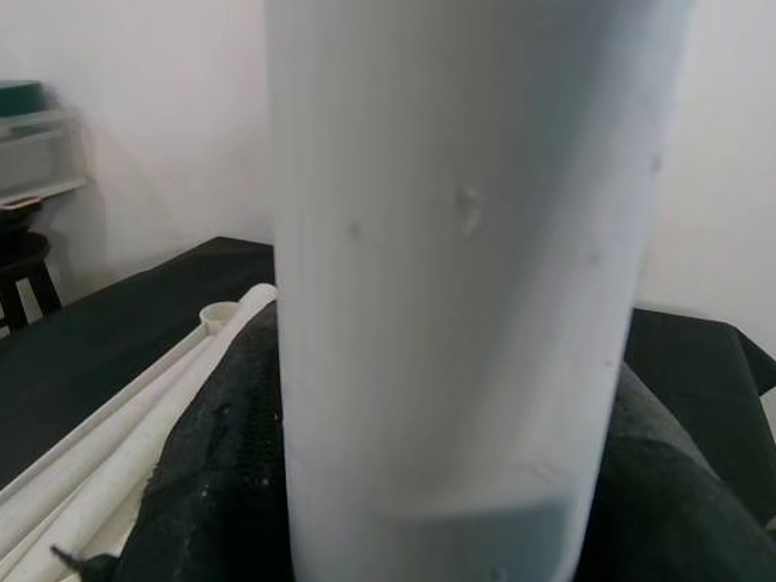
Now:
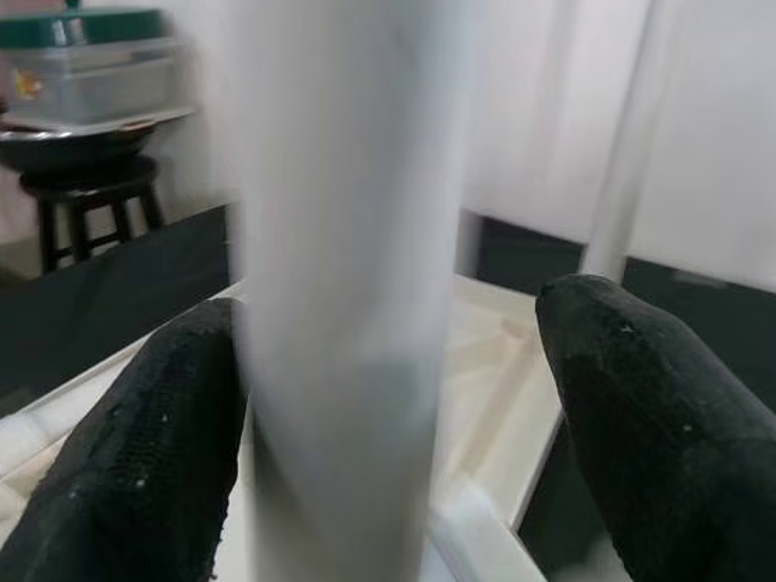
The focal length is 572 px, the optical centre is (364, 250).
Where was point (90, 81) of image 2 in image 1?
out of view
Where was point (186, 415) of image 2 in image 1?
on the gripper
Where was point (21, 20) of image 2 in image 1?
out of view
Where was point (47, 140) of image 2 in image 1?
out of view
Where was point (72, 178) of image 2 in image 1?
out of view
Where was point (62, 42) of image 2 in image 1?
out of view
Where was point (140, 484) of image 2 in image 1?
on the gripper
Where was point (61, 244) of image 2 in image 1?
out of view
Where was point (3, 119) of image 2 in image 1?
out of view
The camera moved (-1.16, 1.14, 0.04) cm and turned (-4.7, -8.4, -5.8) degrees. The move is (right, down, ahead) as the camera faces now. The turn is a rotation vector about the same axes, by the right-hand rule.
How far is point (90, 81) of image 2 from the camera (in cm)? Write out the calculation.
Match in image 1: out of view, so can't triangulate
Depth ≈ 89.2 cm
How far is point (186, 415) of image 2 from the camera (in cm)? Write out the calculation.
Match in image 1: it moves with the camera, so can't triangulate
Depth ≈ 6.7 cm
